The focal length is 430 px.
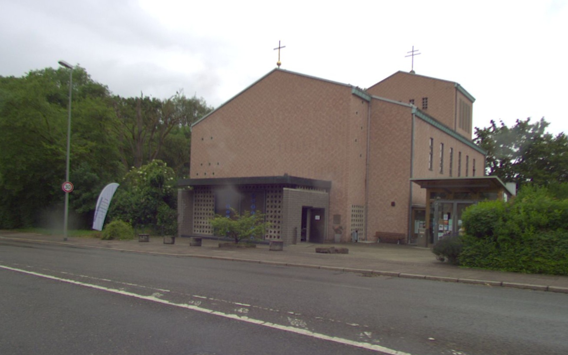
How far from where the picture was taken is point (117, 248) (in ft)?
68.8

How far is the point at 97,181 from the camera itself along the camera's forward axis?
3341 centimetres

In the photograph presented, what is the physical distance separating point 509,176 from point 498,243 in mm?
46413

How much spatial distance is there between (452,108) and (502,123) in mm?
13493

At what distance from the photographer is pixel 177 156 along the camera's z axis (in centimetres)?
5352

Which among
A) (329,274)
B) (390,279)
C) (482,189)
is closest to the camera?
(390,279)

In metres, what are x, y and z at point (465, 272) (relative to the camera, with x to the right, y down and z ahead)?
(5.14, 2.61, 12.39)

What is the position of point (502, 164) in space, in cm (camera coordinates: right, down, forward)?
(2758, -152, 5638)

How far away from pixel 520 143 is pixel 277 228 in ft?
148

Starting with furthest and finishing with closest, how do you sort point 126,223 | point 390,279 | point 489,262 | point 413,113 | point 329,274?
1. point 126,223
2. point 413,113
3. point 489,262
4. point 329,274
5. point 390,279

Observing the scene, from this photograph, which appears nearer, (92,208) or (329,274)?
(329,274)

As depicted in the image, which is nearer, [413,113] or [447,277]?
[447,277]

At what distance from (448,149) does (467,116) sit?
19089 mm

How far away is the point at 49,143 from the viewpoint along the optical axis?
117 feet

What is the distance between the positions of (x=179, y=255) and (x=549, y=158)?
164 ft

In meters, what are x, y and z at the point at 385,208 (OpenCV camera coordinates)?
(6.67, 2.01, 28.92)

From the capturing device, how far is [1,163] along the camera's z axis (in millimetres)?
32340

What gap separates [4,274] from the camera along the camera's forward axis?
32.4 feet

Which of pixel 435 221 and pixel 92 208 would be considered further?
pixel 92 208

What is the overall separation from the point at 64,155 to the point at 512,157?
1978 inches

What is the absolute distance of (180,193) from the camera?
30210mm

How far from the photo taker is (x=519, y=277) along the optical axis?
37.4ft

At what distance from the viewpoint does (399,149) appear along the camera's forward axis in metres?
28.7
